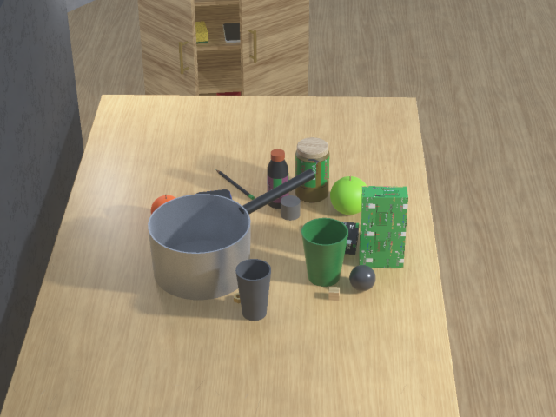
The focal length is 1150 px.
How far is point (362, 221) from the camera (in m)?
2.249
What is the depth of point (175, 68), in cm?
388.3
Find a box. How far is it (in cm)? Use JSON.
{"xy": [383, 226], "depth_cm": 225.5}
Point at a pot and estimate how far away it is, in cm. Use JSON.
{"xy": [206, 234], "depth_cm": 238.1}
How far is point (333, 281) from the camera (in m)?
2.262
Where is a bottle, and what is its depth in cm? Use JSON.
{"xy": [276, 174], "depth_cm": 243.8}
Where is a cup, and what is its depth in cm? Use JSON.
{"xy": [324, 249], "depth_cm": 219.9}
